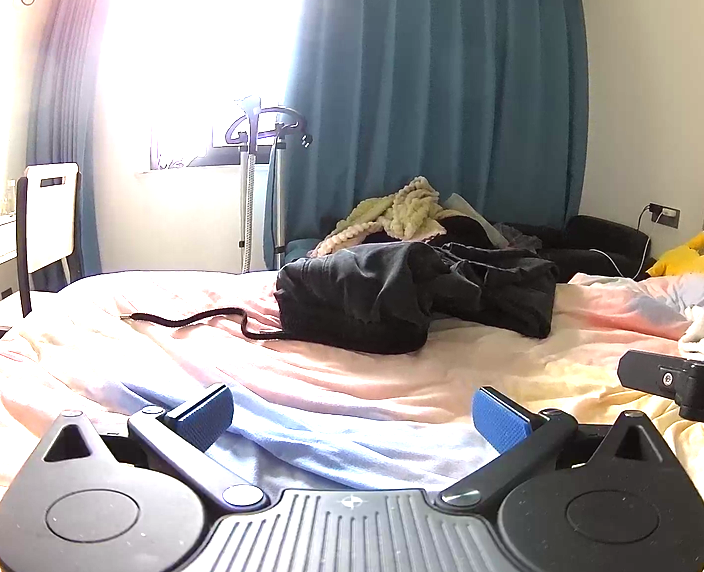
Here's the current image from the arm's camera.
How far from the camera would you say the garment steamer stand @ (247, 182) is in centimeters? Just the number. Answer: 140
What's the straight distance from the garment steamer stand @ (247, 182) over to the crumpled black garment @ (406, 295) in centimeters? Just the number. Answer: 114
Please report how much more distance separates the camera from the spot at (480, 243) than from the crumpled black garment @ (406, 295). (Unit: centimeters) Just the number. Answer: 92
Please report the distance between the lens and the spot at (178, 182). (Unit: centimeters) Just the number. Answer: 159
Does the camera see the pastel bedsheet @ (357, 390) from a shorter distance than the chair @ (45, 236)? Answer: yes
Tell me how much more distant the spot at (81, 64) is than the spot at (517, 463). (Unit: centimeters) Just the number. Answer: 117
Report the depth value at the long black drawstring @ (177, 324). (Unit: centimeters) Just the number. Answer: 48
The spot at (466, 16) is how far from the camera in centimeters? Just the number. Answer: 144
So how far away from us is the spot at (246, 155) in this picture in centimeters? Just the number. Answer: 137
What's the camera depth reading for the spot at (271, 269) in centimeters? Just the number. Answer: 148
